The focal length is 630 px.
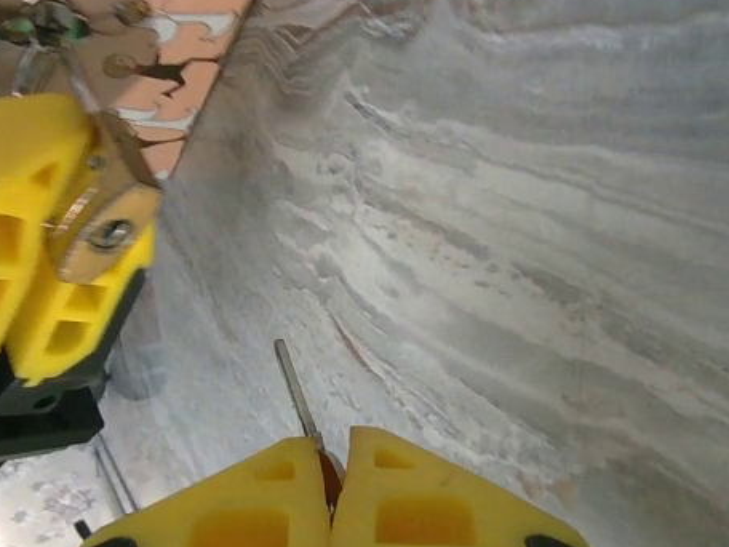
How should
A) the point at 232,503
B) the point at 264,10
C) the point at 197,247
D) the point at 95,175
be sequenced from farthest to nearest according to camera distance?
the point at 197,247 > the point at 264,10 > the point at 95,175 > the point at 232,503

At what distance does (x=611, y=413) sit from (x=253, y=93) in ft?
0.455

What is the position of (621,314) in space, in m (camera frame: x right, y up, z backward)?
(0.035, -0.005, -0.088)

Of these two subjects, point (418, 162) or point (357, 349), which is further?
point (357, 349)

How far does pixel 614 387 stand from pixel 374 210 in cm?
6.4

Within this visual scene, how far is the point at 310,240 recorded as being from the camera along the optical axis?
16.5 centimetres

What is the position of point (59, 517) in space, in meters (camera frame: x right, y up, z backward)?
(-0.315, -0.252, -0.638)

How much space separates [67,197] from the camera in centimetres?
12.8

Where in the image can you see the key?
[294, 400]

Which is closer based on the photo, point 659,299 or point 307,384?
point 659,299

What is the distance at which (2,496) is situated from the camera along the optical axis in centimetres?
60.7

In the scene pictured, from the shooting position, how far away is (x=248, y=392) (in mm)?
221

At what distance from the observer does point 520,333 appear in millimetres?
105

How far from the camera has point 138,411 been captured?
0.413 m

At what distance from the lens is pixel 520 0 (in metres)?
0.095

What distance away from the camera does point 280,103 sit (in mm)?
172

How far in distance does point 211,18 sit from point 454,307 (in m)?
0.121

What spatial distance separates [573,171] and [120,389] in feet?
1.447

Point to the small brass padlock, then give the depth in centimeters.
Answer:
(106, 213), 12.3 centimeters
